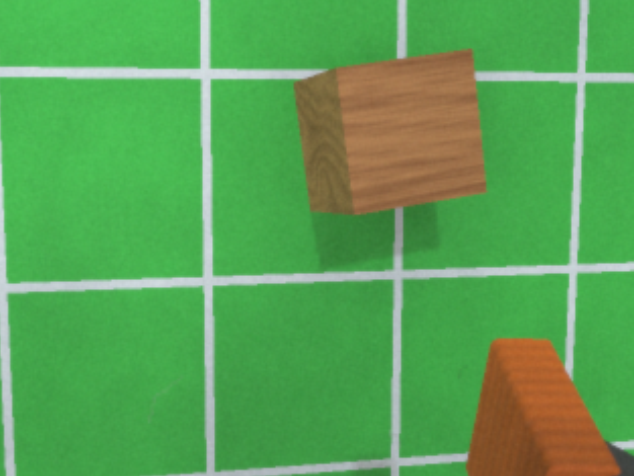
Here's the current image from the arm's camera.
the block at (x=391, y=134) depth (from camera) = 183 mm
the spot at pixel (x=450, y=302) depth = 218 mm
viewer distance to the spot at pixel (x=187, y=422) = 201 mm
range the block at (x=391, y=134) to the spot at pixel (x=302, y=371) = 55 mm
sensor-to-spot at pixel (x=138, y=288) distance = 197 mm
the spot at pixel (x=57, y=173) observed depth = 191 mm
